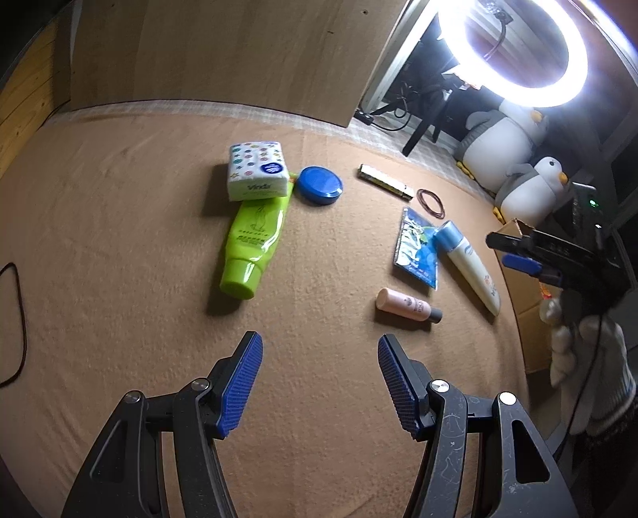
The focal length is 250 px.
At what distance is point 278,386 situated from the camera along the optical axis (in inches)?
6.52

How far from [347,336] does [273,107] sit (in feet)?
1.163

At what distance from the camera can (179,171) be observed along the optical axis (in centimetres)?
21.7

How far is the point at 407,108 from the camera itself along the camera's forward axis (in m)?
0.386

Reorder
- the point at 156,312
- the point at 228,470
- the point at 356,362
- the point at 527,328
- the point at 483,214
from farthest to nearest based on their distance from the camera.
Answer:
the point at 483,214
the point at 527,328
the point at 356,362
the point at 156,312
the point at 228,470

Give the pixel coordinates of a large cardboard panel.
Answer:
[223,52]

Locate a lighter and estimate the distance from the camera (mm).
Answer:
(385, 181), 305 mm

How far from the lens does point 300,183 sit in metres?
0.249

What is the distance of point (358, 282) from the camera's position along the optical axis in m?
0.230

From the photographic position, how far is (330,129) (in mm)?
349

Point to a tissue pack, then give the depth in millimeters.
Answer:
[257,171], 197 millimeters

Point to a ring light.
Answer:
(514, 52)

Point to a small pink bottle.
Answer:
(407,306)

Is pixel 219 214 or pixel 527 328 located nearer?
pixel 219 214

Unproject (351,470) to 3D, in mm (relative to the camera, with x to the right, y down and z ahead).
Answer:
(25, 159, 148)

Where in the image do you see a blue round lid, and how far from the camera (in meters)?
[319,185], 0.253 meters

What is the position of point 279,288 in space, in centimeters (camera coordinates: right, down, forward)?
(-3.4, 1.3, 20.1)

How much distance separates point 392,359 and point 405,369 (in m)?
0.011

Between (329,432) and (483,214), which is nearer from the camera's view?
(329,432)

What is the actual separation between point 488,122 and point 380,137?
11.49 inches

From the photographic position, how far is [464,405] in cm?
6.2

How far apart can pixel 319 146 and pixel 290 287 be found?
0.707 ft

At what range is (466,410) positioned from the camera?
0.194 ft
